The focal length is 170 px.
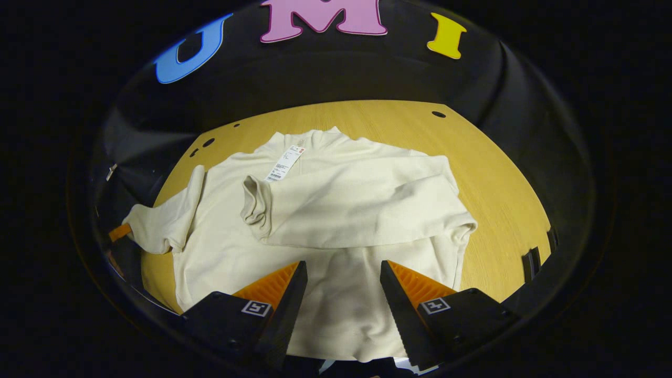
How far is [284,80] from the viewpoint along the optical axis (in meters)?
0.418

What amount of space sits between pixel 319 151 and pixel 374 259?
257 mm

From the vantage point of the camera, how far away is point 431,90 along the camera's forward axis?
482 mm

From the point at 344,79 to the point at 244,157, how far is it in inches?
16.98

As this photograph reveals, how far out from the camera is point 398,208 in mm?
213

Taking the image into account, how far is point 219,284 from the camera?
172mm

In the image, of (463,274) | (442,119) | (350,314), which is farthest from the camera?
(442,119)

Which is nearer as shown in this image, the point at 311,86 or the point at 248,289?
the point at 248,289

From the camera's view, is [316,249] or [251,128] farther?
[251,128]

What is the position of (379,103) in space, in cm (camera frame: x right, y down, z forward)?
(16.3, -38.8, 53.9)

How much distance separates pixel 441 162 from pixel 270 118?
1.802ft

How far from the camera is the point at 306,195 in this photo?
27.2 centimetres

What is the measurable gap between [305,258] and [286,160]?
225mm

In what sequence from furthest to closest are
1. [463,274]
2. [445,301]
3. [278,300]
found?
[463,274] > [278,300] > [445,301]

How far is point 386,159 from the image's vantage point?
0.301 meters

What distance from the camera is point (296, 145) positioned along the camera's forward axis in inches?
14.33

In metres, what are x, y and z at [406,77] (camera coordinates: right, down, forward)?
(0.252, -0.476, 0.430)

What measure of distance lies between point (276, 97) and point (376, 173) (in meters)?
0.495

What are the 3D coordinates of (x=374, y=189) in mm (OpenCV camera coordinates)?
(58, -7, 260)

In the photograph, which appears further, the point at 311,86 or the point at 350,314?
the point at 311,86

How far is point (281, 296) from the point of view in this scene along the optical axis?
0.087 meters

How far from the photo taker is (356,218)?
0.729 feet

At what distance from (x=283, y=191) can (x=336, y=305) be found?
215 millimetres
